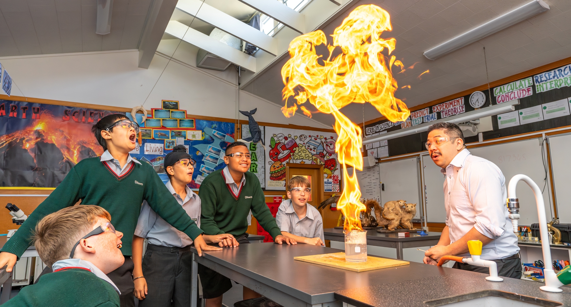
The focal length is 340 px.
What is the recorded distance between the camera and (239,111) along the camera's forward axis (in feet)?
25.6

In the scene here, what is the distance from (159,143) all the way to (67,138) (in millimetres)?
1591

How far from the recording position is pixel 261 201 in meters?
3.28

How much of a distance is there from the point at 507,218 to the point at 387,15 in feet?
11.6

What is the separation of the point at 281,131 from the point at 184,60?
2.72 metres

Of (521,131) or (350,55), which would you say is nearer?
(350,55)

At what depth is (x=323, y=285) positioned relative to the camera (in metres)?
1.34

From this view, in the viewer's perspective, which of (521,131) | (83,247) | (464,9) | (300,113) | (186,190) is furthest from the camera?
(300,113)

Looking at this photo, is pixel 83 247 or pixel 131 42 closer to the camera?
pixel 83 247

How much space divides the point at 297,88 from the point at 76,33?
4.39 m

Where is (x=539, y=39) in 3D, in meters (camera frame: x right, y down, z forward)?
(3.49, -1.56, 4.68)

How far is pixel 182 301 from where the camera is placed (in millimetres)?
2549

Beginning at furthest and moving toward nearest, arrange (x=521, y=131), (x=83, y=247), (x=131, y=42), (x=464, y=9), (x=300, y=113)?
(x=300, y=113), (x=131, y=42), (x=521, y=131), (x=464, y=9), (x=83, y=247)

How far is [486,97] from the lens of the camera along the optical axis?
19.5 feet

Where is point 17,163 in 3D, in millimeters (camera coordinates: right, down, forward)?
(-4592, 170, 5836)

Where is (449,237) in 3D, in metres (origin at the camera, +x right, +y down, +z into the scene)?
(1.11, 0.57, 2.32)

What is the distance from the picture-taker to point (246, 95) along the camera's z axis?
820cm

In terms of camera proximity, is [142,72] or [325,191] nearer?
[142,72]

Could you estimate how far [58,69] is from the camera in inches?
250

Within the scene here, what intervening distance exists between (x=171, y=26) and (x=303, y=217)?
500cm

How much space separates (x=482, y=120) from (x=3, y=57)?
27.5 ft

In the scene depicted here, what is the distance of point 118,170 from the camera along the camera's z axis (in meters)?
2.16

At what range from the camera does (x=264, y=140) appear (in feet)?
26.3
